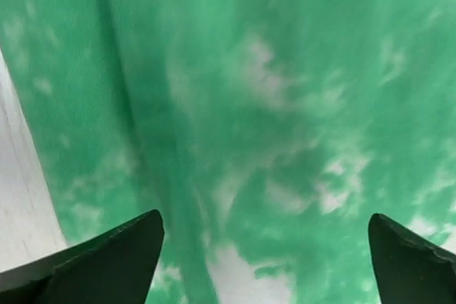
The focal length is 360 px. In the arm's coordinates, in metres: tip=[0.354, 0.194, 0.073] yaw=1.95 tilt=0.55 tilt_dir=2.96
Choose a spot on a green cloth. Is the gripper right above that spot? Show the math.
Green cloth: pixel (280, 139)
Where the gripper would land: (236, 171)
Offset right in the image ≈ 0.024 m
Offset up in the image ≈ 0.016 m
Image right, in the arm's axes = (cos(yaw), sin(yaw)) = (cos(1.95), sin(1.95)) = (-0.370, 0.929)
Image up, in the arm's axes = (-sin(yaw), cos(yaw)) = (-0.929, -0.370)
Move = offset right × image right + offset up × image up = 0.024 × (-0.370, 0.929) + 0.016 × (-0.929, -0.370) = (-0.024, 0.016) m
Goal = tip + move = (0.354, 0.194) + (-0.024, 0.016) = (0.330, 0.210) m
Length of the move = √((-0.024)² + 0.016²) = 0.029 m
Lined up (within 0.02 m)? 0.029 ≥ 0.02, so no
